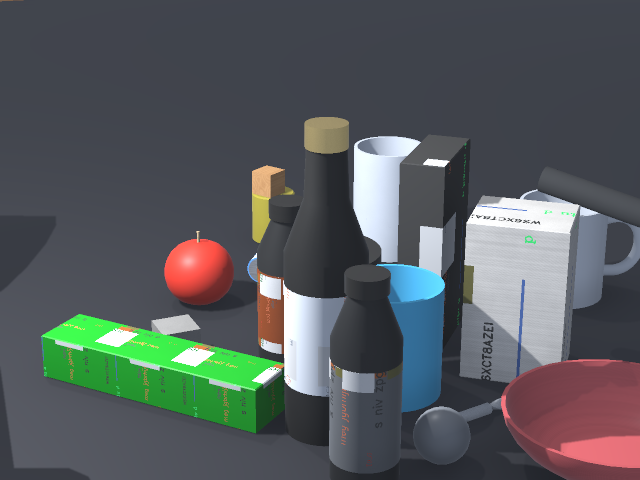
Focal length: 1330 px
Prompt: I want the depth gap: how far behind the box located at (436, 216) is the block located at (268, 181)? Give it in millimeters. No need to be exact. Reply in plain English.
Response: I'd say 258 millimeters.

Prompt: I want the depth gap: how far behind the point at (549, 288) is the point at (389, 248)? Give it in millimeters. No need to be exact. Reply in plain English.
Response: I'd say 272 millimeters.

Prompt: I want the depth gap: how far behind the bottle located at (365, 380) is the point at (114, 378)? Give it in millimeters. No need to be exact. Reply in plain English.
Response: I'd say 155 millimeters.

Prompt: I want the depth gap: how far behind the point at (159, 378) is the point at (586, 98)? Give it in millimeters. No need to be exact. Reply in plain English.
Response: I'd say 870 millimeters.

Prompt: What distance separates the box located at (436, 216) from the point at (159, 378)? Give it in millimeters. No need to be exact. Reply in plain English.
Response: It's about 249 millimeters.

